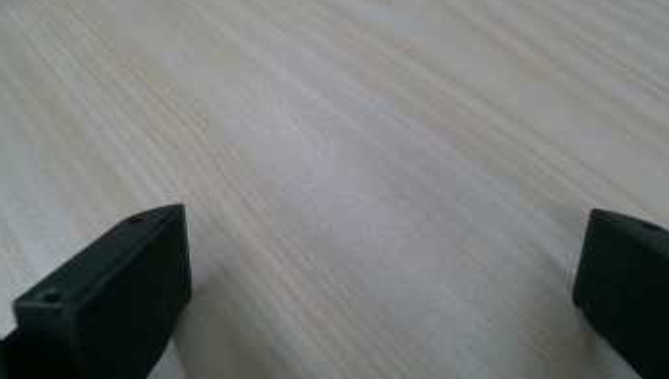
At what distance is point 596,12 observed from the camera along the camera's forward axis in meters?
0.141

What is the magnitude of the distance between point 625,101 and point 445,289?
82mm

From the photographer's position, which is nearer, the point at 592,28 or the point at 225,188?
the point at 225,188

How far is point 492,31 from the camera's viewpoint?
137mm

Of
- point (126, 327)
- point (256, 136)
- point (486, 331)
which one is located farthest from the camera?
point (256, 136)

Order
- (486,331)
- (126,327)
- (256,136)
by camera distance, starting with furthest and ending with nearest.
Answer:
(256,136) → (486,331) → (126,327)

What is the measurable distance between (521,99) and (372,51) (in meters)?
0.048

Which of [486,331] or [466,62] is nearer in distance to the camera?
[486,331]

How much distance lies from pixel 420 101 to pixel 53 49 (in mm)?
119

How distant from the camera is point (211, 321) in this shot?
95 millimetres

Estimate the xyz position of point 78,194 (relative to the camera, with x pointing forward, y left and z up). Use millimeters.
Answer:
(111, 68, -1)

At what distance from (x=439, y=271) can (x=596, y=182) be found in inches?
1.99

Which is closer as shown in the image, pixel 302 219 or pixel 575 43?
pixel 302 219

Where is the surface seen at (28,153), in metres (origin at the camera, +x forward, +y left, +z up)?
(0.118, 0.086, 0.010)

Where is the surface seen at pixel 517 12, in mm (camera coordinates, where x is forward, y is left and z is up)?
(141, -62, 60)

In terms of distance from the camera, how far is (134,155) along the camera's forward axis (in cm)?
11.7

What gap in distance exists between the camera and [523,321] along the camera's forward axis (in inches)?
3.70

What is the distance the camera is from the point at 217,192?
111 millimetres

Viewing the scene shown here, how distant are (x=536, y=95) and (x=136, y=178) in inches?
4.61

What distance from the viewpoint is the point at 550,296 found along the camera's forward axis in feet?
0.317

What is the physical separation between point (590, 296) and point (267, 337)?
2.67 inches

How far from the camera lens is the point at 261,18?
14.1cm

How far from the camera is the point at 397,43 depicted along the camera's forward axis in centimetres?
13.5
